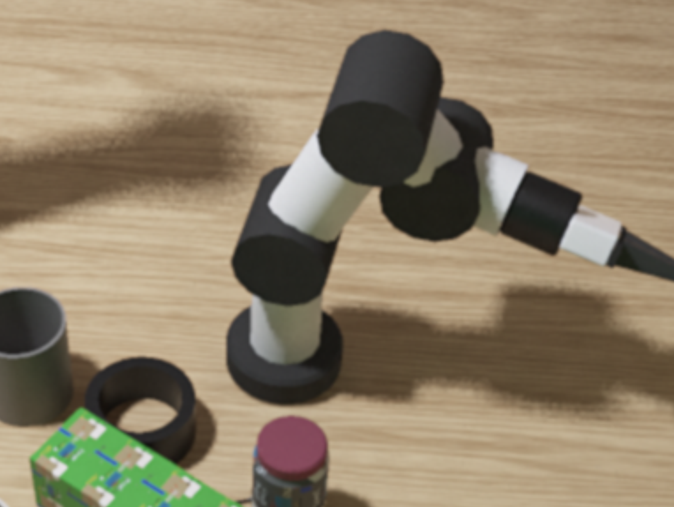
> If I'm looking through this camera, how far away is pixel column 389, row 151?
1.09 meters.
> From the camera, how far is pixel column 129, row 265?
1.44 meters.
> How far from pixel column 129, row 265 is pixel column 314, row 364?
0.25 meters.
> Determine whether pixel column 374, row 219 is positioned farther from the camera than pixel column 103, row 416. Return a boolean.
True
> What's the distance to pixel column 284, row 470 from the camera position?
1.14 meters.
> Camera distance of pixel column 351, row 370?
1.36 meters.
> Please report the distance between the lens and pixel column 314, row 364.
1.31 meters.
